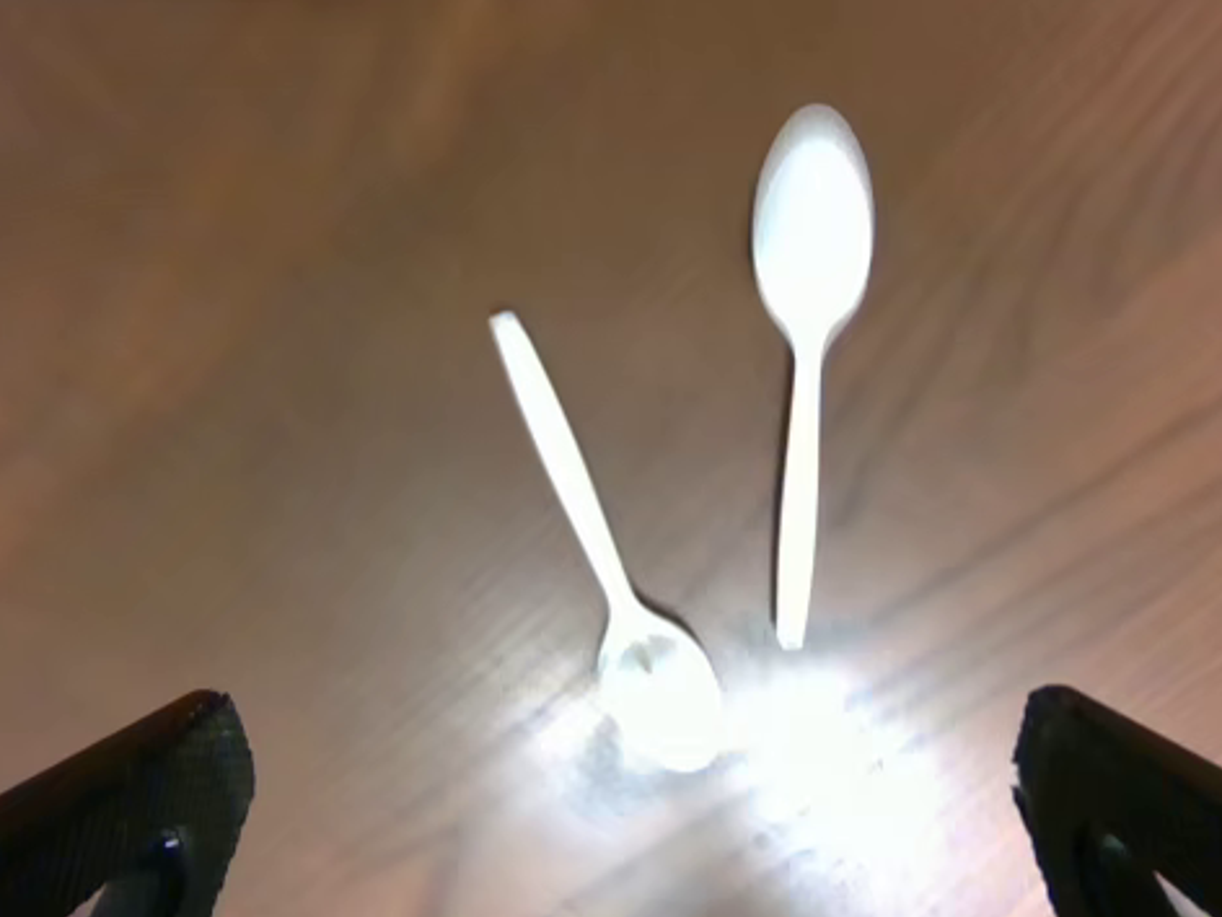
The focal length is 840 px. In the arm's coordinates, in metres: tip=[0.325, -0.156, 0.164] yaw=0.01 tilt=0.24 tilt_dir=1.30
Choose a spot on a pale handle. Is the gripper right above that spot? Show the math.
Pale handle: pixel (534, 392)
Where the gripper would land: (582, 448)
Gap right in the image ≈ -0.015 m
Gap up in the image ≈ 0.018 m
Image right, in the arm's axes = (cos(yaw), sin(yaw)) = (cos(0.01), sin(0.01)) = (1.000, 0.010)
Image up, in the arm's axes = (-sin(yaw), cos(yaw)) = (-0.010, 1.000)
Move = gap right * image right + gap up * image up = -0.015 * (1.000, 0.010) + 0.018 * (-0.010, 1.000) = (-0.015, 0.018) m
New position = tip + move = (0.325, -0.156) + (-0.015, 0.018) = (0.310, -0.138) m
Length of the move = sqrt((-0.015)^2 + 0.018^2) = 0.023 m
Lined up (within 0.02 m)? 0.023 >= 0.02, so no
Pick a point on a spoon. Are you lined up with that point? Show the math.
Spoon: pixel (811, 221)
Where the gripper would land: (582, 448)
Gap right in the image ≈ 0.072 m
Gap up in the image ≈ 0.071 m
Image right, in the arm's axes = (cos(yaw), sin(yaw)) = (cos(0.01), sin(0.01)) = (1.000, 0.010)
Image up, in the arm's axes = (-sin(yaw), cos(yaw)) = (-0.010, 1.000)
Move = gap right * image right + gap up * image up = 0.072 * (1.000, 0.010) + 0.071 * (-0.010, 1.000) = (0.071, 0.072) m
New position = tip + move = (0.325, -0.156) + (0.071, 0.072) = (0.396, -0.084) m
Length of the move = sqrt(0.071^2 + 0.072^2) = 0.101 m
Lined up (within 0.02 m)? 0.101 >= 0.02, so no
